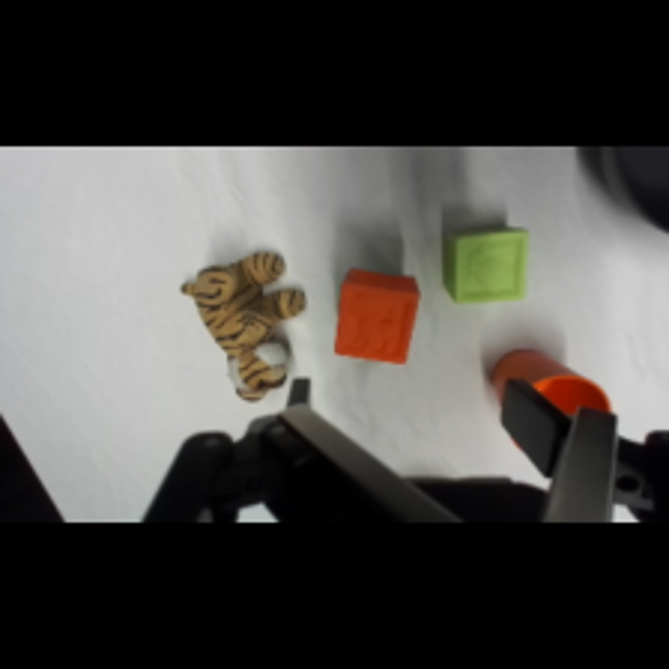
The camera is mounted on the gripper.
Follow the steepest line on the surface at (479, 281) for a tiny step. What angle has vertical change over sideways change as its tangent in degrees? 2°
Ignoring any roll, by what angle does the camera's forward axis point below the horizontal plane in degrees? 71°
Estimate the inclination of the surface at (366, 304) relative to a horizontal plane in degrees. 3°
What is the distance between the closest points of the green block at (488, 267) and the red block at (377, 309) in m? 0.026 m
